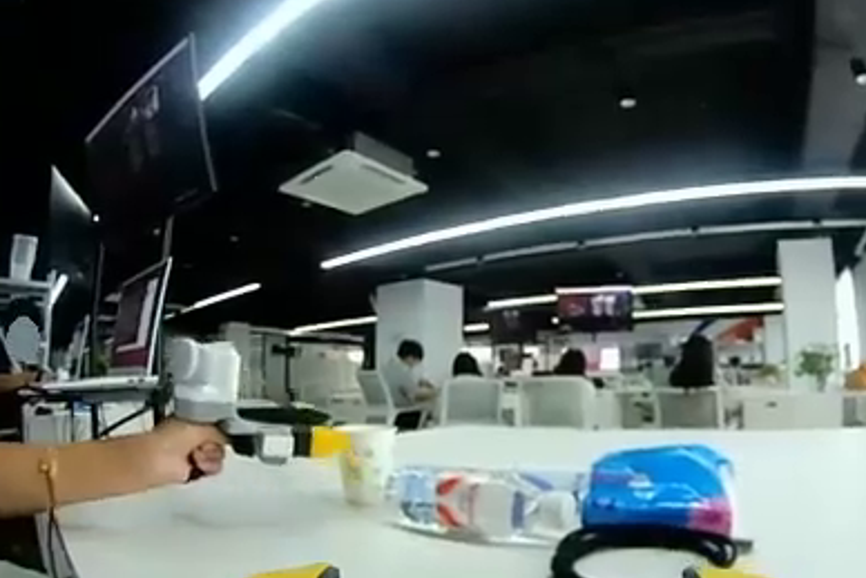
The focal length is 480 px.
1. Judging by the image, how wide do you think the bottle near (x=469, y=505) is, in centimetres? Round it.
6 centimetres
